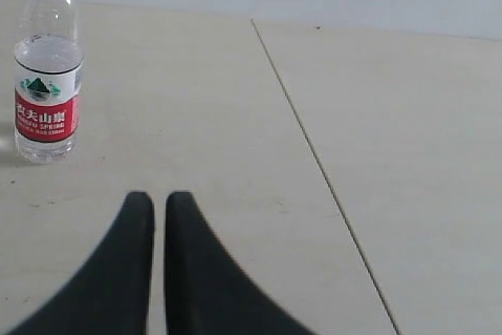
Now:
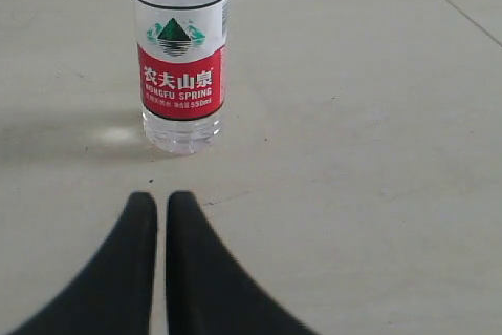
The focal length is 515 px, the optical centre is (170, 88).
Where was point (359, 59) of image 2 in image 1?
[189, 101]
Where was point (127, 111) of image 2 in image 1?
[6, 123]
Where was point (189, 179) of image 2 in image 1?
[40, 183]
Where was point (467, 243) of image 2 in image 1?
hidden
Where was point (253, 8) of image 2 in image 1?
[125, 44]
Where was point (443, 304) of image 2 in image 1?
hidden
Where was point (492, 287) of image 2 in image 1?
hidden
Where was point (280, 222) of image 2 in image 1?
[95, 220]
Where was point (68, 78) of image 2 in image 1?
out of view
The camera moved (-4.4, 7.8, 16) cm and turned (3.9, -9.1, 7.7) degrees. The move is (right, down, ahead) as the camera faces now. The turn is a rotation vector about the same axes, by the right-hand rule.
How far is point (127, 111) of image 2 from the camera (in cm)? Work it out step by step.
In image 1: (6, 123)
Lens distortion: small
Corrected for the turn = (6, 123) rotated by (-3.9, 9.1, -7.7) degrees = (100, 172)
Parallax in y = 172 - 111 = 61 px
Pixels from centre = 172 - 88 = 84 px
Depth = (focal length * move down - pixels from centre * move ahead) / parallax = (515 * 7.8 - 84 * 16) / 61 = (4017 - 1344) / 61 = 2673 / 61 = 43.8 cm
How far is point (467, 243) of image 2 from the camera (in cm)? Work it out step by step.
In image 1: hidden, so can't triangulate
Estimated depth: about 31.6 cm
